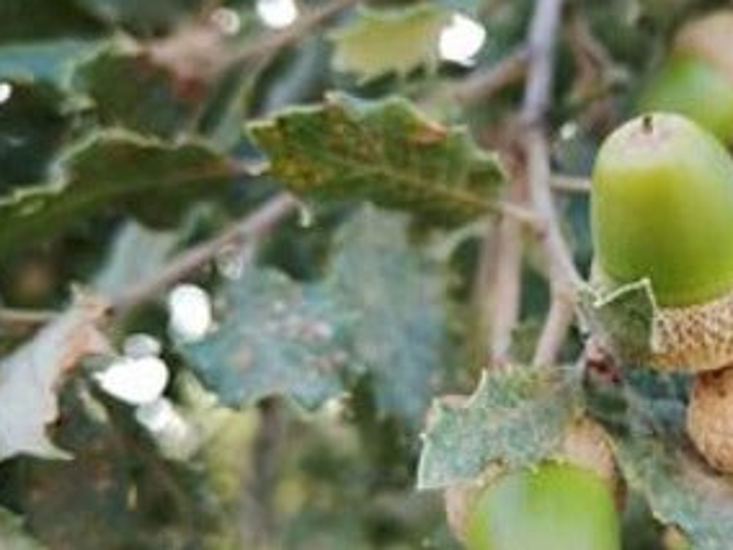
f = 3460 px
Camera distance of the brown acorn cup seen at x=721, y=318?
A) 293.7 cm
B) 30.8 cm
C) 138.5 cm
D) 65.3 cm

B)

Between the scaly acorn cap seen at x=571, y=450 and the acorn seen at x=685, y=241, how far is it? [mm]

23 mm

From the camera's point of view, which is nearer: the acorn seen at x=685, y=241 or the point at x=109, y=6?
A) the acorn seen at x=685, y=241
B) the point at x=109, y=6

A)

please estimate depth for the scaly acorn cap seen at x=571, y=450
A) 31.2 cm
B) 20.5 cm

A)

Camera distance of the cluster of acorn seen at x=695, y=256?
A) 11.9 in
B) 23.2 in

A)

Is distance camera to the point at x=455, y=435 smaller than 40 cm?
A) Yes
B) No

A)

